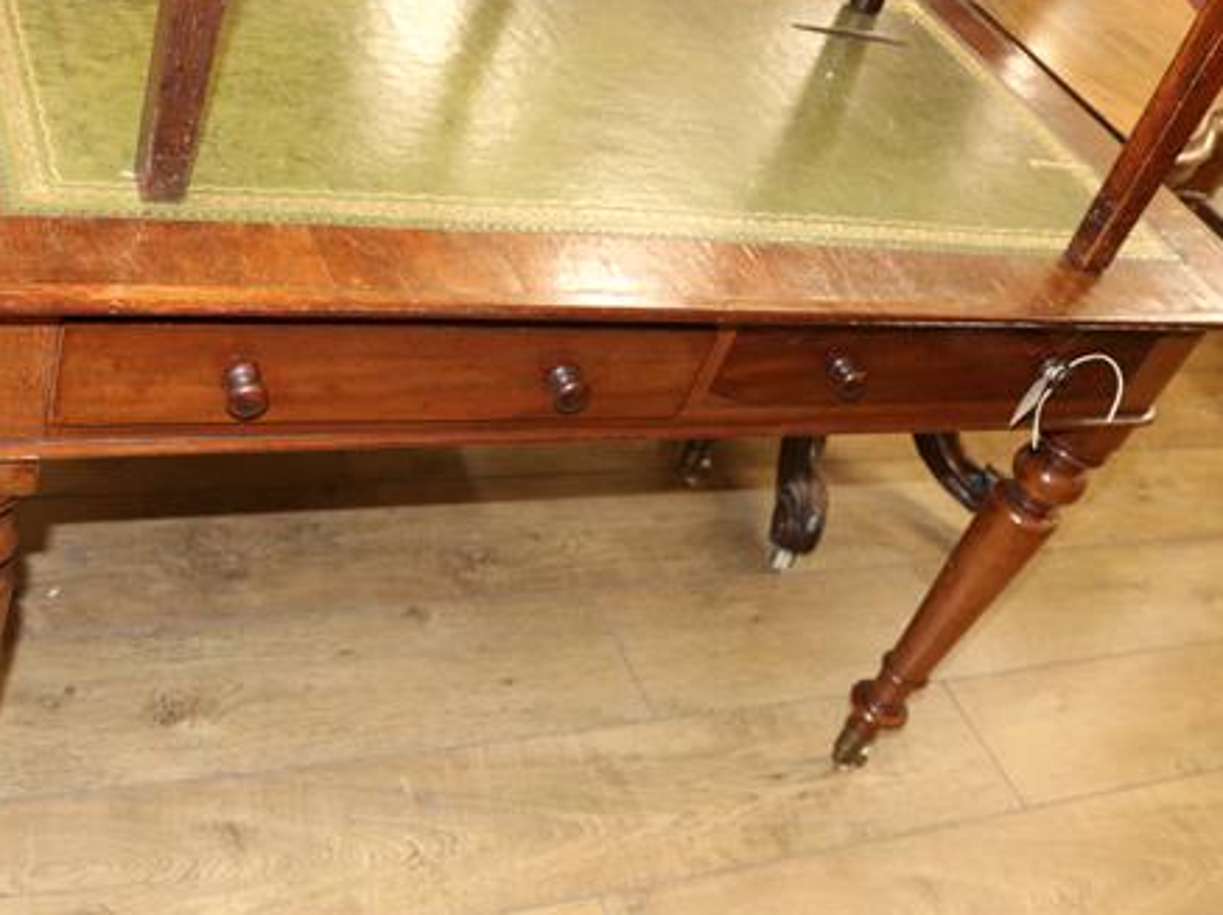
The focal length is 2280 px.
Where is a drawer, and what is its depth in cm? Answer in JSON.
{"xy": [370, 373], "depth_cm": 198.5}
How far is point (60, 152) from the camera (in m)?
1.904
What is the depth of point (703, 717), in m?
2.825
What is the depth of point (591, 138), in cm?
215.6
